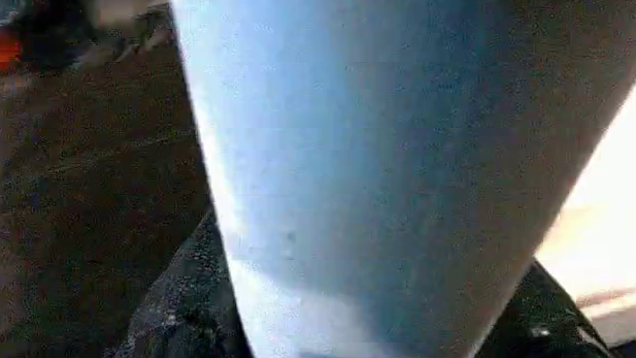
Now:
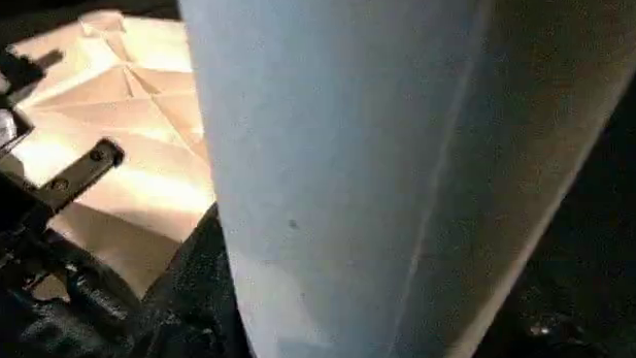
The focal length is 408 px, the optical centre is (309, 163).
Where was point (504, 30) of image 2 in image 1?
on the gripper
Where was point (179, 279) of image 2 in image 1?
on the gripper
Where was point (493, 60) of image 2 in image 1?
on the gripper
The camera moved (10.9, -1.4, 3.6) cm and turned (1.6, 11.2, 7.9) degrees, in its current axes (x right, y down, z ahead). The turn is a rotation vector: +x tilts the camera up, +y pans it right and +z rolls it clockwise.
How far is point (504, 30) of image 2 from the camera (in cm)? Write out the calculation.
Match in image 1: it moves with the camera, so can't triangulate
Depth by eye ≈ 3.7 cm
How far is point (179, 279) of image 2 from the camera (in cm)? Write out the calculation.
Match in image 1: it moves with the camera, so can't triangulate
Depth by eye ≈ 7.7 cm
